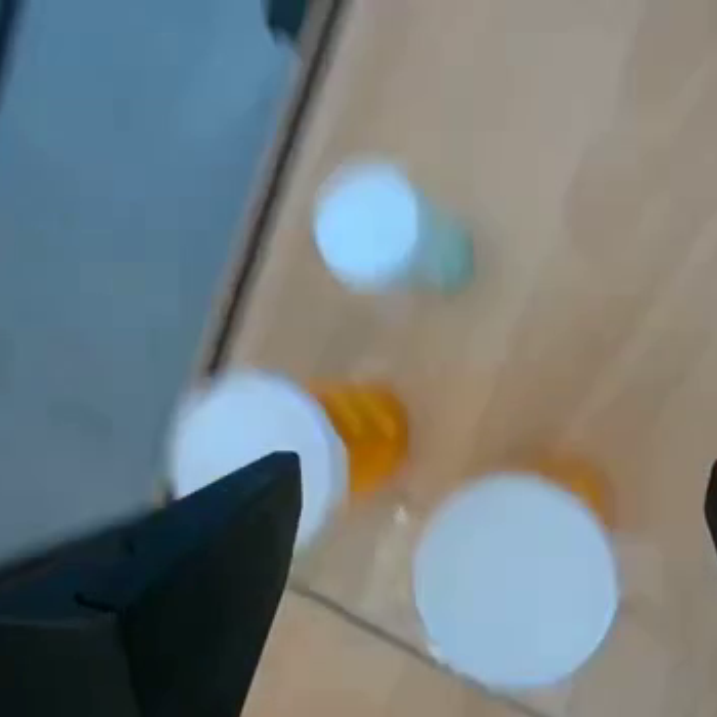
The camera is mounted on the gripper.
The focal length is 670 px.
**Gripper needs to go left or right to reach the round white cap at pixel [369, 207]?**
Compared with the jaws, the round white cap at pixel [369, 207] is off to the left.

**According to the camera on the gripper, do we move up or down to point at the round white cap at pixel [369, 207]?**
From the wrist cam's viewpoint, getting the tool on the round white cap at pixel [369, 207] means going up.

**fingertips to the round white cap at pixel [369, 207], forward component along the gripper's pointing direction only?**
Along where the gripper points, the separation between its tips and the round white cap at pixel [369, 207] is 6.3 centimetres.

